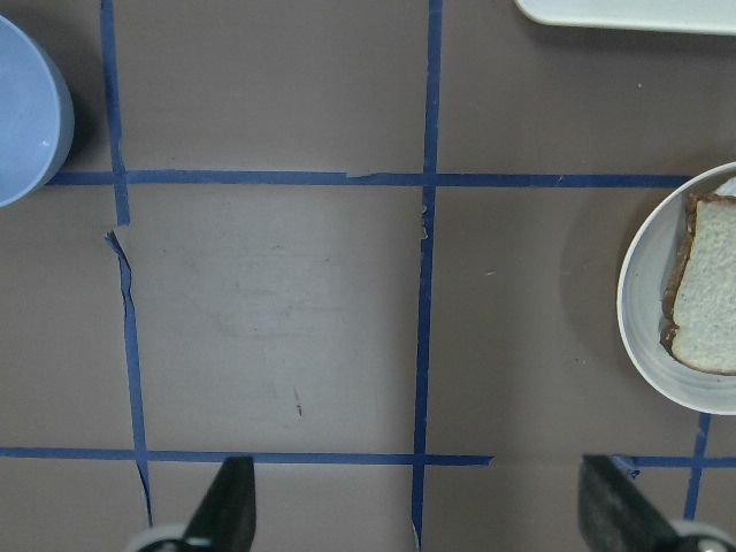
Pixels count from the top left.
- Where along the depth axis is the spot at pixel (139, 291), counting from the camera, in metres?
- About 0.434 metres
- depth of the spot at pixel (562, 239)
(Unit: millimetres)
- About 423 millimetres
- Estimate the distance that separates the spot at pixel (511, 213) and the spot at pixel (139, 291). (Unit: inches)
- About 12.0 inches
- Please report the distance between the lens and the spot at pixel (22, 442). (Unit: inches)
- About 18.2 inches
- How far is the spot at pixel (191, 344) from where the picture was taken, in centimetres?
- About 44.3 centimetres
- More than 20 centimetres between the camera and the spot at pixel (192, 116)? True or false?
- True
